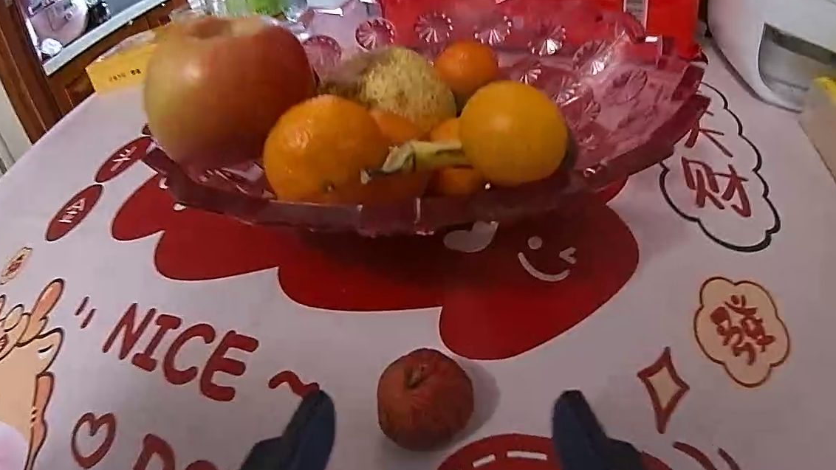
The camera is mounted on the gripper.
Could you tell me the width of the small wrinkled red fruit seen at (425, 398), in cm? 3.0cm
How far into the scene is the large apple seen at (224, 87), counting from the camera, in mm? 125mm
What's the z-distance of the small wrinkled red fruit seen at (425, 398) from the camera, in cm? 12.9cm
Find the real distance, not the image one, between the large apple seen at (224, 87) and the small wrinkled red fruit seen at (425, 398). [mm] 118mm
